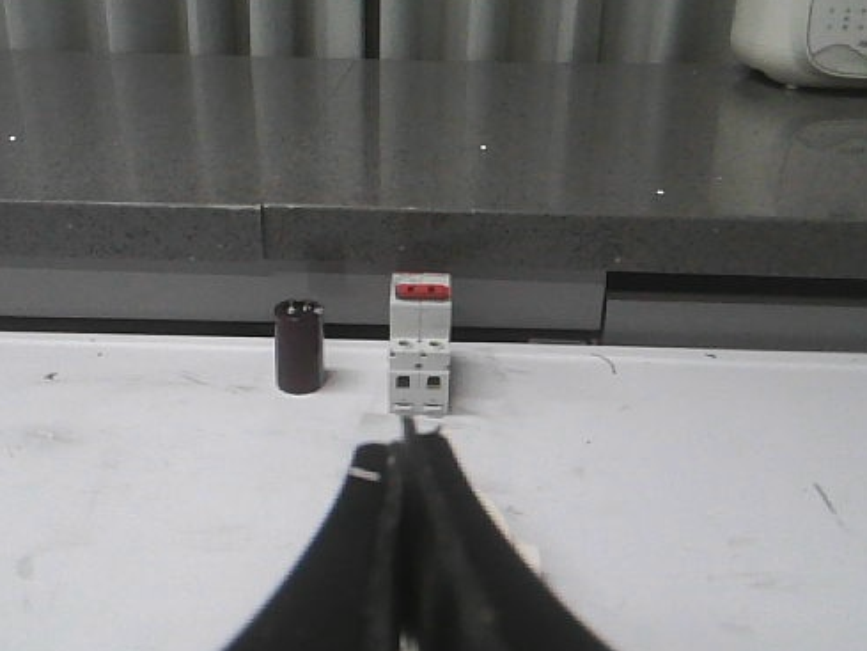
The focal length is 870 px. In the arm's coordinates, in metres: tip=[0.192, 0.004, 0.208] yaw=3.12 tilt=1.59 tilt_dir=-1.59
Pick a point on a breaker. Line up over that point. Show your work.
Breaker: at (417, 348)
Where the gripper would land: below the image
Error right in the image ~ 0.007 m
Error up in the image ~ 0.352 m
Image right, in the arm's axes = (cos(yaw), sin(yaw)) = (cos(3.12), sin(3.12)) = (-1.000, 0.022)
Image up, in the arm's axes = (-sin(yaw), cos(yaw)) = (-0.022, -1.000)
Move = error right * image right + error up * image up = 0.007 * (-1.000, 0.022) + 0.352 * (-0.022, -1.000) = (-0.015, -0.352) m
New position = tip + move = (0.192, 0.004) + (-0.015, -0.352) = (0.177, -0.348) m
Length of the move = sqrt((-0.015)**2 + (-0.352)**2) = 0.352 m
Already lined up (within 0.02 m)? 0.352 >= 0.02, so no
